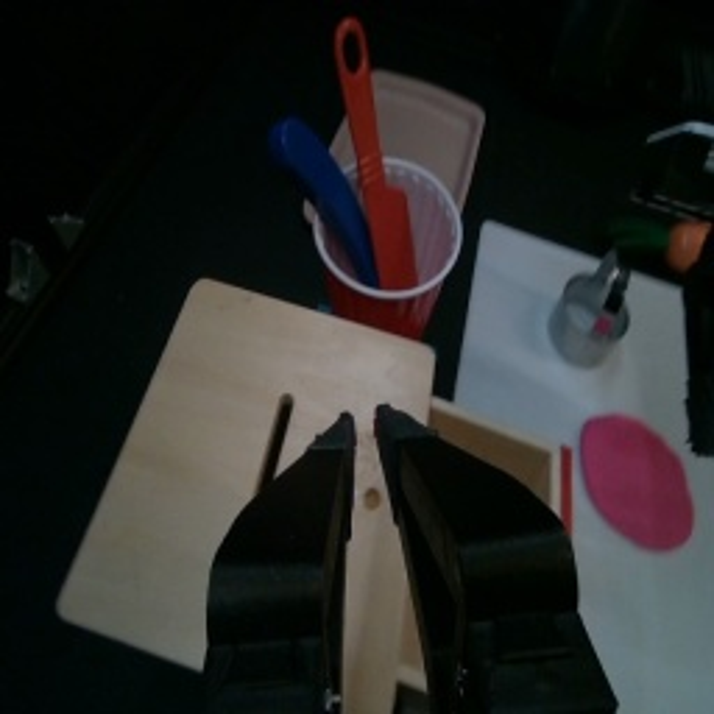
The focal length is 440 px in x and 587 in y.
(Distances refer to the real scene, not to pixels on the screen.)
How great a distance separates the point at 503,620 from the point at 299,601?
33mm

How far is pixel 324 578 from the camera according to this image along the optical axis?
2.82 inches

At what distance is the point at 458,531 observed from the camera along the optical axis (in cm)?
7.6

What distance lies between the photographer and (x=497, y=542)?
73 millimetres

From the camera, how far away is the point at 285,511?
8.6 cm

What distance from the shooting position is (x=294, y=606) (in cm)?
7.0

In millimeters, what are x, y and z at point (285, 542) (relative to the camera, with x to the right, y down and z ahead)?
(-13, 24, 77)

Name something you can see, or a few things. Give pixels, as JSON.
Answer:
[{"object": "blue toy knife", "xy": [322, 182]}, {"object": "pale wooden box", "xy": [196, 447]}, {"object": "red toy knife", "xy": [358, 112]}]

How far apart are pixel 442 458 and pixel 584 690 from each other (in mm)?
45

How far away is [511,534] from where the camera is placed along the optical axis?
0.074 metres

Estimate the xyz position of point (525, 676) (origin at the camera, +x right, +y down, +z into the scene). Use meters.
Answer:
(0.026, 0.036, 0.065)

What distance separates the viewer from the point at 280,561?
7.2 cm

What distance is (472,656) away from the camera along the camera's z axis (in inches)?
2.72

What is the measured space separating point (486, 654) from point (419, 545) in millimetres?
46
